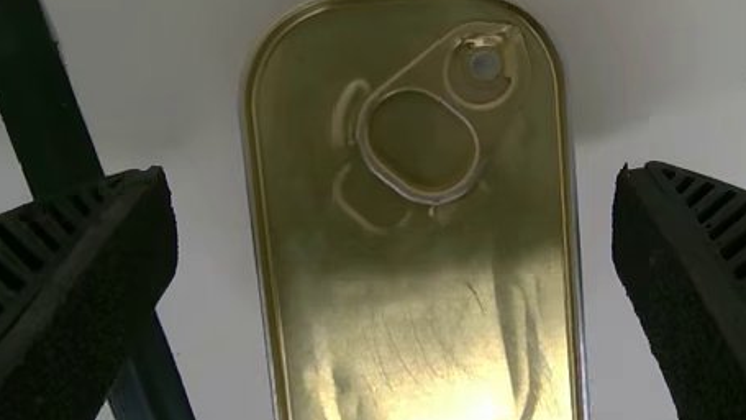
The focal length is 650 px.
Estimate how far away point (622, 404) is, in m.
0.17
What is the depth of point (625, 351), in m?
0.16
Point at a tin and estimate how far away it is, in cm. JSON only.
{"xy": [425, 358], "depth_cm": 11.6}
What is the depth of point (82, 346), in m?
0.08
